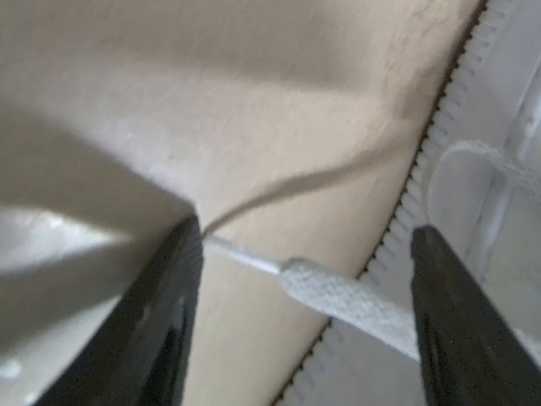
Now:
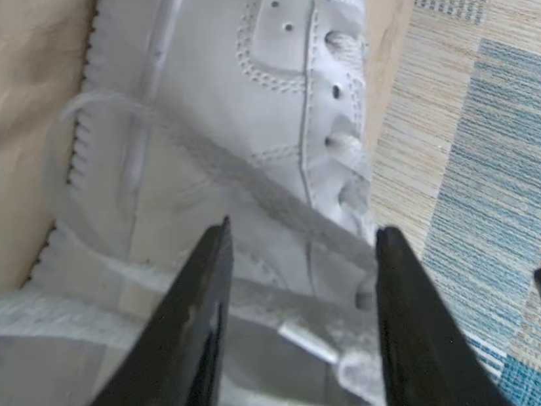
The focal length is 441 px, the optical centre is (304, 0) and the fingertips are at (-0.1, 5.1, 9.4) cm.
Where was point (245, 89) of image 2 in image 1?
out of view
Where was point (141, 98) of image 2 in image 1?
[515, 160]
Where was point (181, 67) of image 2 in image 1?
out of view
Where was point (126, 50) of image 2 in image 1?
[491, 107]
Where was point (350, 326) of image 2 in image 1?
out of view
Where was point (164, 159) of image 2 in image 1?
[529, 230]
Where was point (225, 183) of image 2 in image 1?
out of view
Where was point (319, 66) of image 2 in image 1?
out of view
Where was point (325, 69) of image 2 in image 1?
out of view
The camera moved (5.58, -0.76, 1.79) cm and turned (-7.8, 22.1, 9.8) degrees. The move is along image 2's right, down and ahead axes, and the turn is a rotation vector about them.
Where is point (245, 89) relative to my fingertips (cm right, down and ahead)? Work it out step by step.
In image 1: out of view, so can't triangulate
Depth ≈ 11.9 cm
Right of the camera ≈ -1.6 cm
Down from the camera ≈ 2.2 cm
From the fingertips = (right, down, depth) - fingertips = (-1.6, 2.2, 11.9) - (-0.1, 5.1, 9.4) = (-1.5, -2.9, 2.5) cm
Between the fingers? no
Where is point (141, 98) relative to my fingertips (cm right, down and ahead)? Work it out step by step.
In image 1: (515, 160)
Lens distortion: small
With the camera's turn undone = (515, 160) rotated by (7.8, -22.1, -9.8) degrees = (343, 63)
Disparity in x = 343 - 141 = 202 px
Pixels from centre = 343 - 304 = 39 px
Depth = (focal length × move right - pixels from centre × move ahead) / disparity = (441 × 5.58 - 39 × 1.79) / 202 = (2460.78 - 69.81) / 202 = 2390.97 / 202 = 11.8 cm
Right of the camera ≈ -4.3 cm
Down from the camera ≈ 2.4 cm
From the fingertips = (right, down, depth) - fingertips = (-4.3, 2.4, 11.8) - (-0.1, 5.1, 9.4) = (-4.2, -2.7, 2.4) cm
Between the fingers? no
